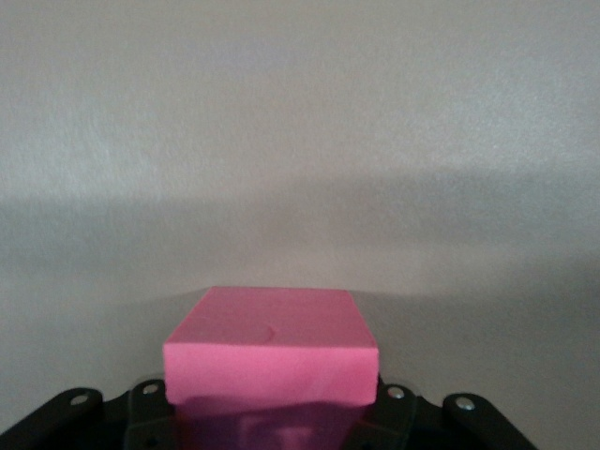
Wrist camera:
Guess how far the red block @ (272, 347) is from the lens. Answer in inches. 3.9 inches.
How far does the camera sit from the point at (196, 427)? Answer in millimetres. 102 millimetres.
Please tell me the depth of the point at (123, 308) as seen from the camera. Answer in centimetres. 15.8 centimetres.
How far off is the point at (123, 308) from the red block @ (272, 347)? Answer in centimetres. 9.3 centimetres.
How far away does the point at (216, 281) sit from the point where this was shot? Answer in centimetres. 15.7 centimetres.
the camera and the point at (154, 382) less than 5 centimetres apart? No.
